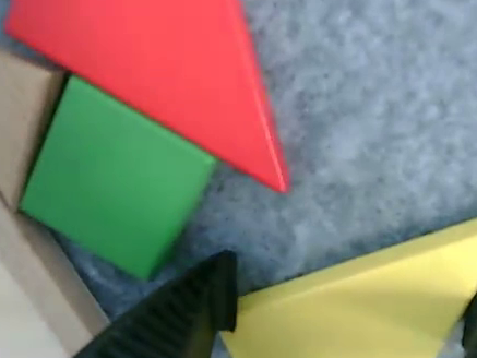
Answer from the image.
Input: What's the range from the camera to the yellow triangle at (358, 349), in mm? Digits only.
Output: 112
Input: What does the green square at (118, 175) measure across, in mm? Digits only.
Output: 35
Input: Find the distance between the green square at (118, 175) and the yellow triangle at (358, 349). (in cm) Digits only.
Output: 6.6
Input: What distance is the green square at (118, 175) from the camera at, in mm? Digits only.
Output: 106
